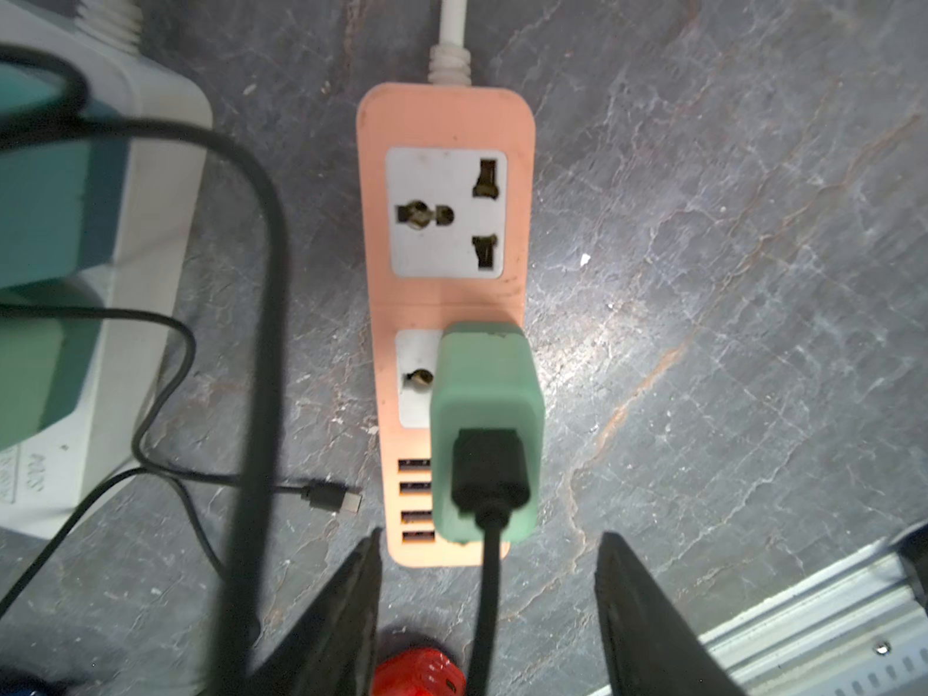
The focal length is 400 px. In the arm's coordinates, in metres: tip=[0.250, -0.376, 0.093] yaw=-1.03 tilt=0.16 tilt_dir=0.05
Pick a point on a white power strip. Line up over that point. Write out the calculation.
White power strip: at (34, 480)
Where the gripper would land: (485, 566)
Error right in the picture ≈ -0.151 m
Error up in the picture ≈ -0.005 m (measured in the arm's xy plane; from this camera angle, the point appears above the landing spot)
Picture right, in the arm's axes = (cos(yaw), sin(yaw)) = (cos(-1.03), sin(-1.03)) = (0.515, -0.857)
Picture up, in the arm's axes = (-sin(yaw), cos(yaw)) = (0.857, 0.515)
Move = error right × picture right + error up × picture up = -0.151 × (0.515, -0.857) + (-0.005) × (0.857, 0.515) = (-0.082, 0.127) m
New position = tip + move = (0.250, -0.376) + (-0.082, 0.127) = (0.168, -0.249) m
Distance to move = √((-0.082)² + 0.127²) = 0.151 m
Lined up before the move (within 0.02 m)? 0.151 ≥ 0.02, so no
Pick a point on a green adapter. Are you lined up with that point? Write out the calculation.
Green adapter: at (486, 381)
Where the gripper would land: (485, 566)
Error right in the picture ≈ 0.003 m
Error up in the picture ≈ 0.039 m
Picture right, in the arm's axes = (cos(yaw), sin(yaw)) = (cos(-1.03), sin(-1.03)) = (0.515, -0.857)
Picture up, in the arm's axes = (-sin(yaw), cos(yaw)) = (0.857, 0.515)
Move = error right × picture right + error up × picture up = 0.003 × (0.515, -0.857) + 0.039 × (0.857, 0.515) = (0.035, 0.018) m
New position = tip + move = (0.250, -0.376) + (0.035, 0.018) = (0.285, -0.358) m
Distance to move = √(0.035² + 0.018²) = 0.039 m
Lined up (within 0.02 m)? 0.039 ≥ 0.02, so no
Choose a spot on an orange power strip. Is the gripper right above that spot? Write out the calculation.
Orange power strip: at (446, 126)
Where the gripper would land: (485, 566)
Error right in the picture ≈ -0.006 m
Error up in the picture ≈ 0.096 m
Picture right, in the arm's axes = (cos(yaw), sin(yaw)) = (cos(-1.03), sin(-1.03)) = (0.515, -0.857)
Picture up, in the arm's axes = (-sin(yaw), cos(yaw)) = (0.857, 0.515)
Move = error right × picture right + error up × picture up = -0.006 × (0.515, -0.857) + 0.096 × (0.857, 0.515) = (0.079, 0.055) m
New position = tip + move = (0.250, -0.376) + (0.079, 0.055) = (0.329, -0.321) m
Distance to move = √(0.079² + 0.055²) = 0.096 m
Lined up (within 0.02 m)? 0.096 ≥ 0.02, so no
